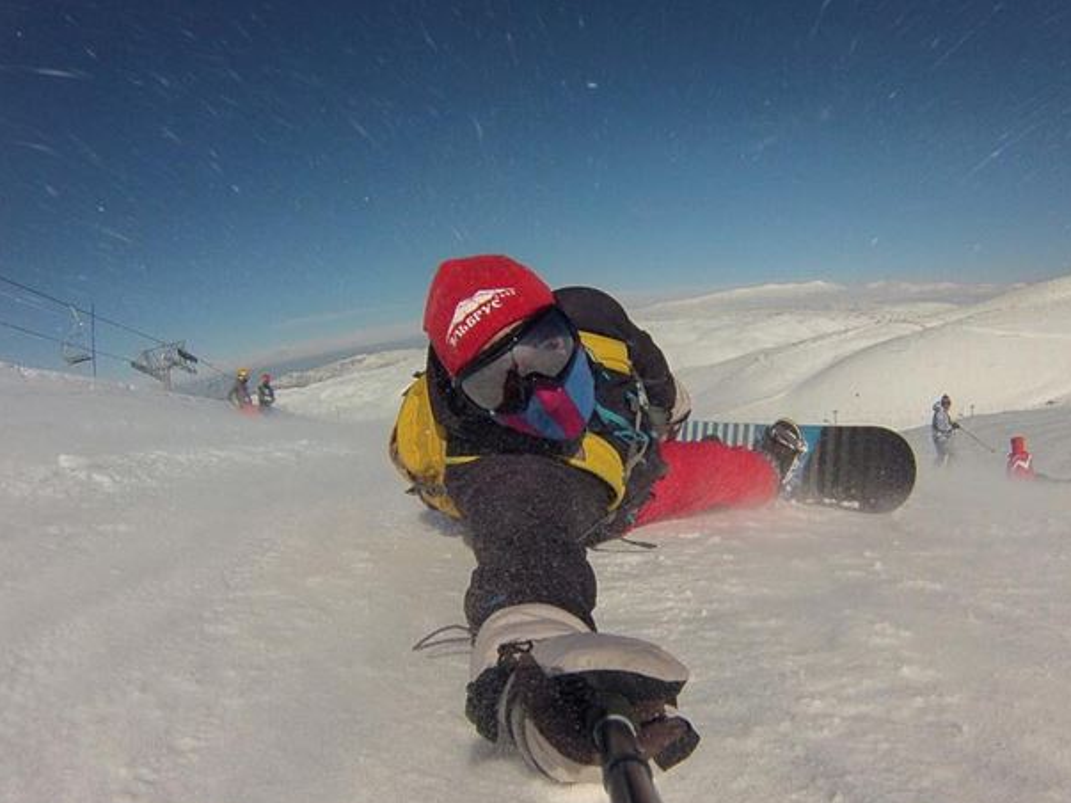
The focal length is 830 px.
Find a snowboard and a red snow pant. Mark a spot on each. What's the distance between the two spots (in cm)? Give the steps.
Snowboard: pixel (833, 462), depth ≈ 261.7 cm
Red snow pant: pixel (709, 480), depth ≈ 244.0 cm
Offset across the image ≈ 42.0 cm
Depth offset = 261.7 - 244.0 = 17.7 cm
Distance = sqrt(offset across the image^2 + depth offset^2) = sqrt(42.0^2 + 17.7^2) = 45.6 cm
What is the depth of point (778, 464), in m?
2.659
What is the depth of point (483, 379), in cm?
164.6
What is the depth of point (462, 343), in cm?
164.1
